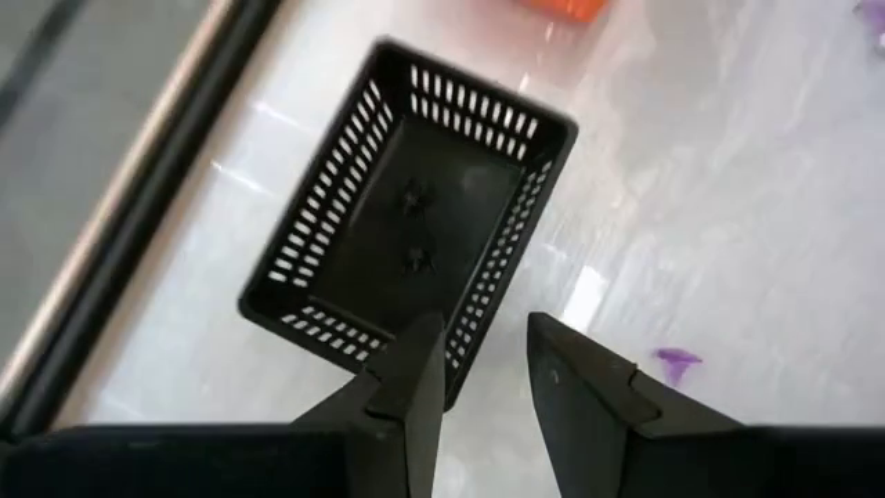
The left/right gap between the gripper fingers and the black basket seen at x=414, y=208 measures 1.2 in left.
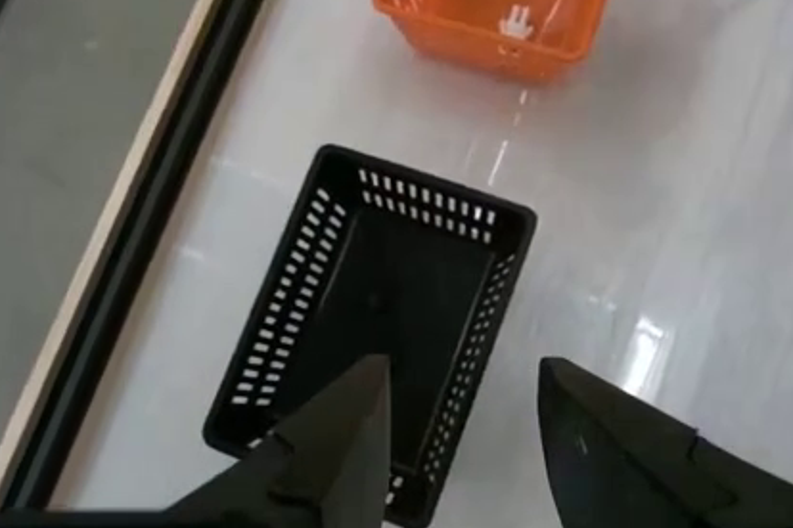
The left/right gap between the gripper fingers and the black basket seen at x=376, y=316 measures 1.1 in left.
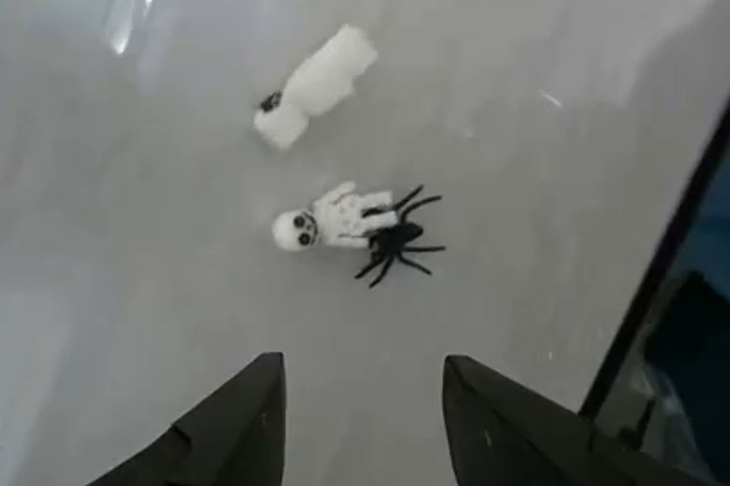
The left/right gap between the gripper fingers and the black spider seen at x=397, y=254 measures 0.6 in right.
